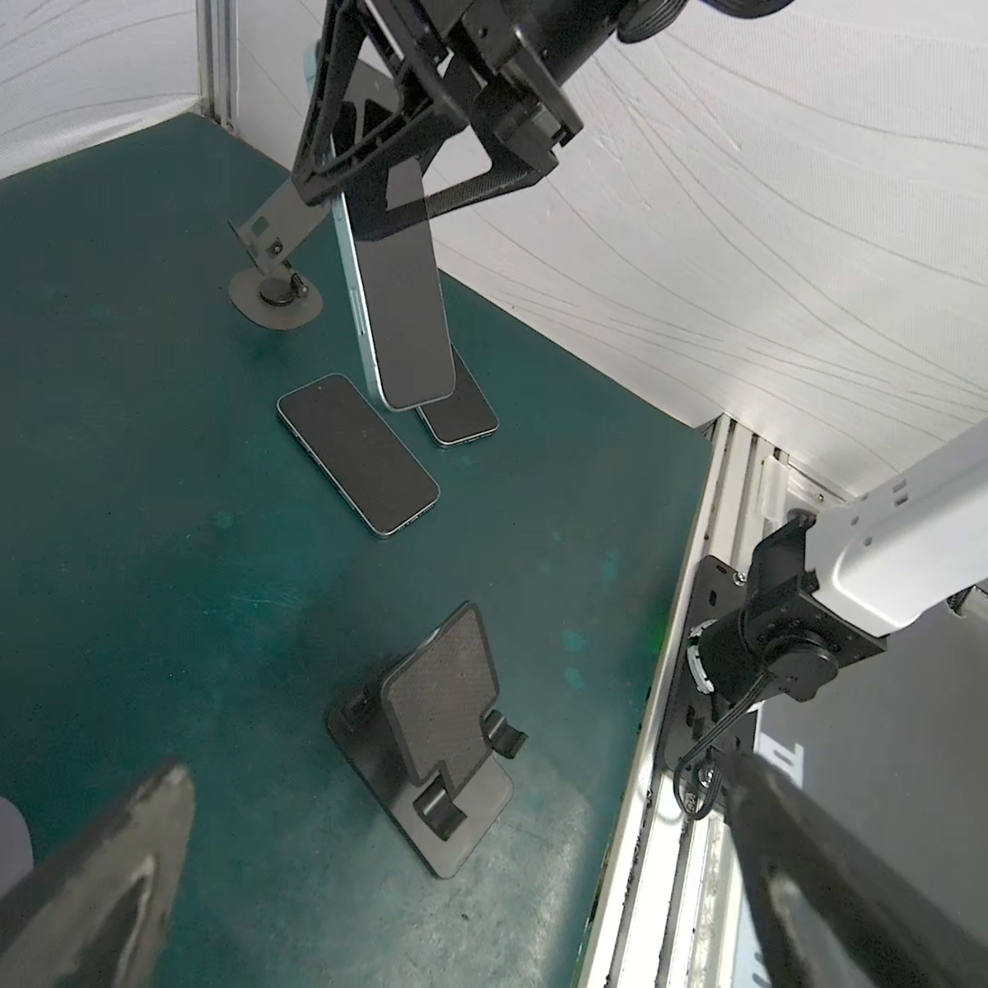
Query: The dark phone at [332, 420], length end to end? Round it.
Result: 6 inches
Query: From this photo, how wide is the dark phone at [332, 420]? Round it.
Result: 3 inches
